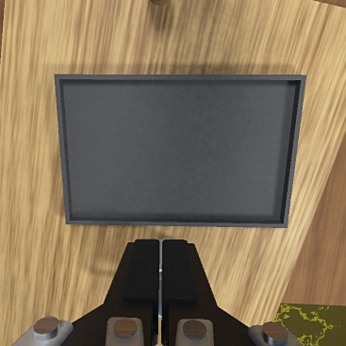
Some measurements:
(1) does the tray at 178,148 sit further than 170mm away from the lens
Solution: yes
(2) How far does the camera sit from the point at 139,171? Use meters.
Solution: 0.374m.
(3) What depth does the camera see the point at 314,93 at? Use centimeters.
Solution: Roughly 36.1cm from the viewpoint.
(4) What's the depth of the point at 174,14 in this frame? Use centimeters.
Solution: Maybe 33.4cm.
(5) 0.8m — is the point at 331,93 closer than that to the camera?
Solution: yes
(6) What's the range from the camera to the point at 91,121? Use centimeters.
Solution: 35.7cm.
